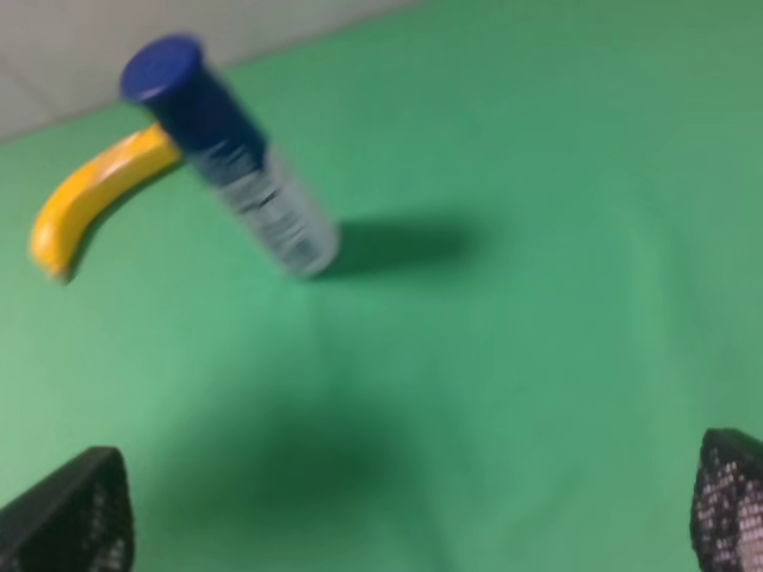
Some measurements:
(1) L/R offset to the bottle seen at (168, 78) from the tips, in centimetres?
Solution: 10.3 centimetres to the left to line up with the bottle seen at (168, 78).
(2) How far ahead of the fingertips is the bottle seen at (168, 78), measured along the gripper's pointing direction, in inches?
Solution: Approx. 10.1 inches.
